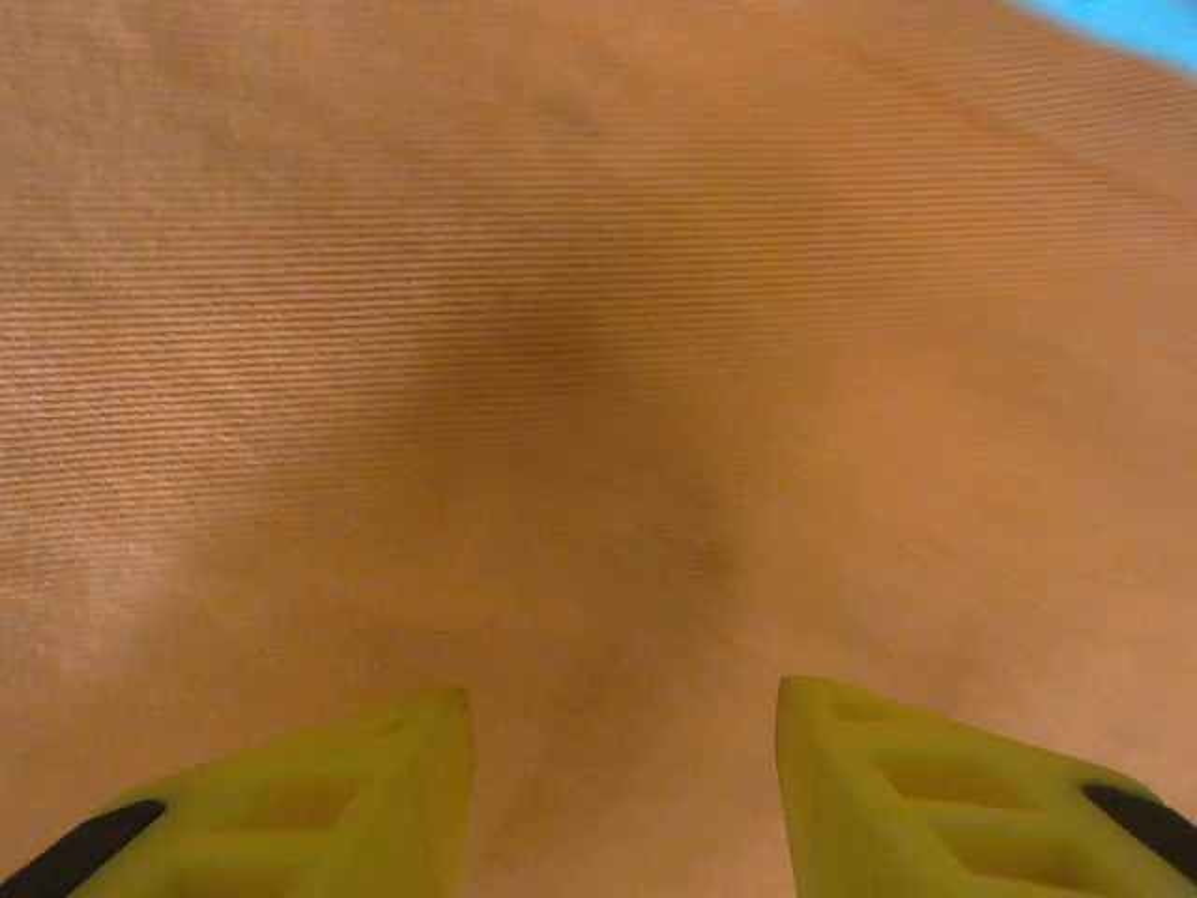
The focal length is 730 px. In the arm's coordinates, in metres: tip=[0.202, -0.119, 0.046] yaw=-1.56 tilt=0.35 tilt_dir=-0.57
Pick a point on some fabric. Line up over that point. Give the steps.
Fabric: at (605, 365)
Where the gripper would land: (582, 626)
Offset right in the picture ~ 0.004 m
Offset up in the picture ~ 0.043 m
Picture right, in the arm's axes = (cos(yaw), sin(yaw)) = (cos(-1.56), sin(-1.56)) = (0.011, -1.000)
Picture up, in the arm's axes = (-sin(yaw), cos(yaw)) = (1.000, 0.011)
Move = offset right * picture right + offset up * picture up = 0.004 * (0.011, -1.000) + 0.043 * (1.000, 0.011) = (0.043, -0.004) m
Target = tip + move = (0.202, -0.119) + (0.043, -0.004) = (0.245, -0.123) m
Length of the move = sqrt(0.043**2 + (-0.004)**2) = 0.043 m
Lined up to begin with (within 0.02 m)? 0.043 >= 0.02, so no
